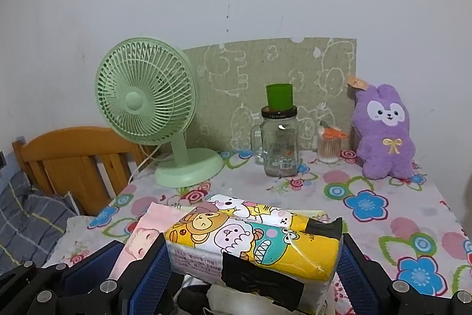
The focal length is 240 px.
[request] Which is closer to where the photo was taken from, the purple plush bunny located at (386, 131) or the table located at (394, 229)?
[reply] table
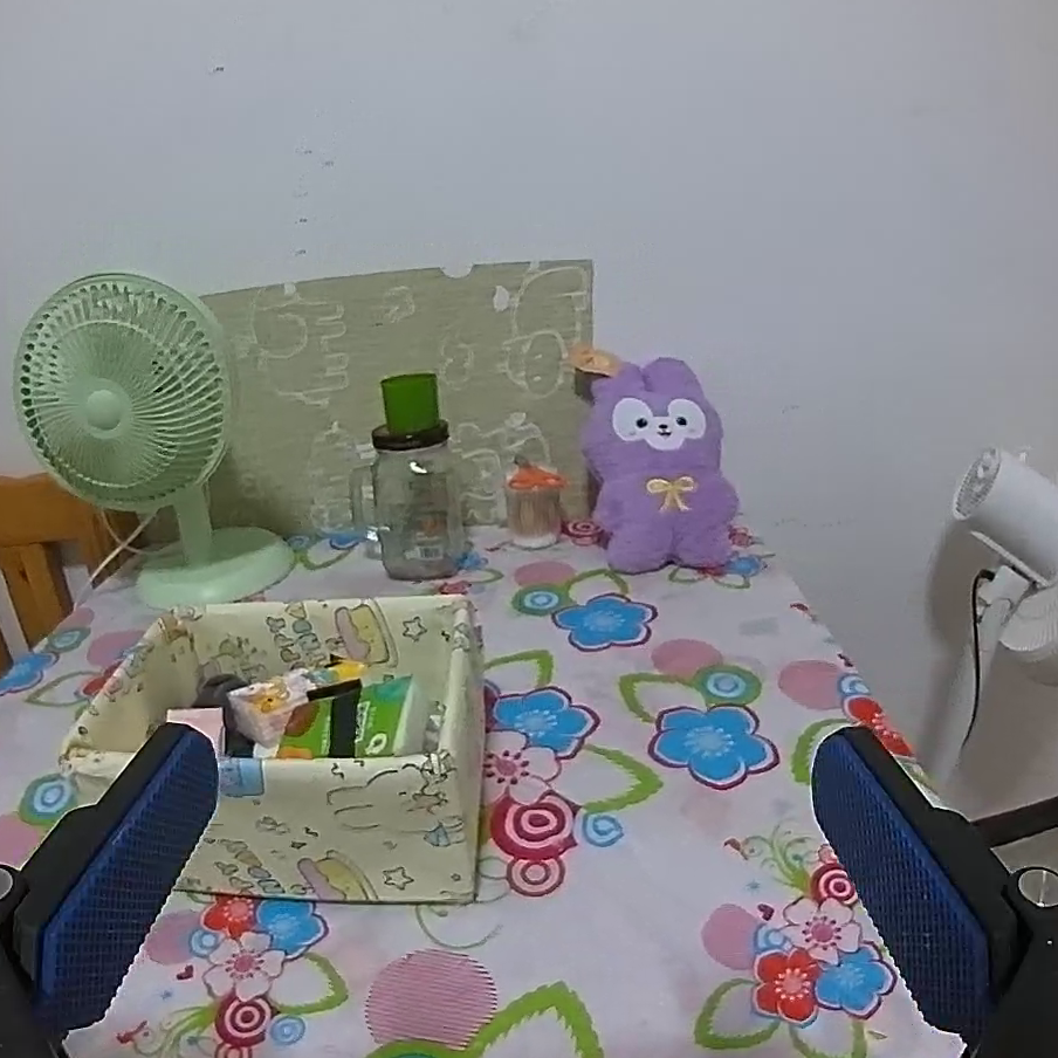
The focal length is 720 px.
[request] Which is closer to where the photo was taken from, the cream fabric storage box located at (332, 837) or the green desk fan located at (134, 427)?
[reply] cream fabric storage box
